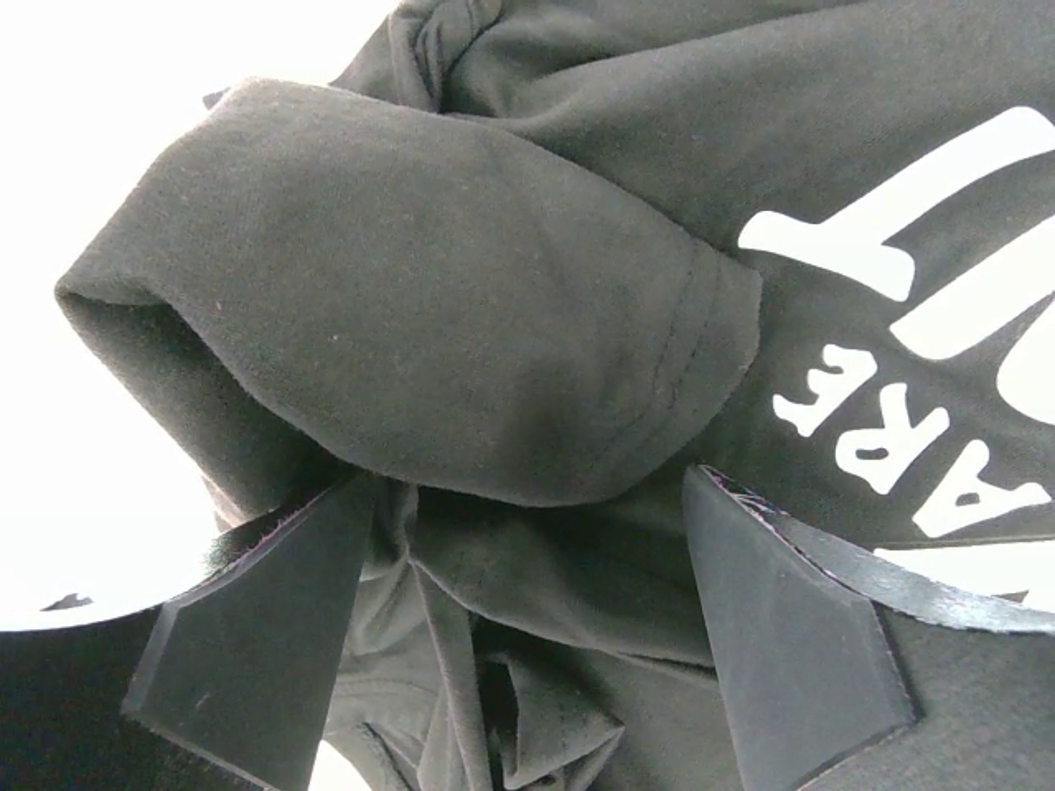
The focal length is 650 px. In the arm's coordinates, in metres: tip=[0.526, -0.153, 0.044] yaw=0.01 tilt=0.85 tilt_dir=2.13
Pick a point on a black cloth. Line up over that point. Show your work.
Black cloth: at (488, 271)
Where the gripper would land: (553, 465)
Error right in the picture ≈ 0.011 m (as if seen from straight overhead; perspective puts the point's pixel left of the landing spot)
Error up in the picture ≈ 0.047 m
Picture right, in the arm's axes = (cos(yaw), sin(yaw)) = (cos(0.01), sin(0.01)) = (1.000, 0.010)
Picture up, in the arm's axes = (-sin(yaw), cos(yaw)) = (-0.010, 1.000)
Move = error right * picture right + error up * picture up = 0.011 * (1.000, 0.010) + 0.047 * (-0.010, 1.000) = (0.011, 0.047) m
Goal = tip + move = (0.526, -0.153) + (0.011, 0.047) = (0.537, -0.106) m
Length of the move = sqrt(0.011^2 + 0.047^2) = 0.048 m
Lined up to begin with (within 0.02 m)? 0.048 >= 0.02, so no
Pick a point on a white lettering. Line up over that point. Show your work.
White lettering: at (899, 444)
Where the gripper would land: (553, 465)
Error right in the picture ≈ 0.074 m
Error up in the picture ≈ 0.016 m
Picture right, in the arm's axes = (cos(yaw), sin(yaw)) = (cos(0.01), sin(0.01)) = (1.000, 0.010)
Picture up, in the arm's axes = (-sin(yaw), cos(yaw)) = (-0.010, 1.000)
Move = error right * picture right + error up * picture up = 0.074 * (1.000, 0.010) + 0.016 * (-0.010, 1.000) = (0.074, 0.017) m
Goal = tip + move = (0.526, -0.153) + (0.074, 0.017) = (0.600, -0.136) m
Length of the move = sqrt(0.074^2 + 0.017^2) = 0.076 m
Lined up to begin with (within 0.02 m)? 0.076 >= 0.02, so no
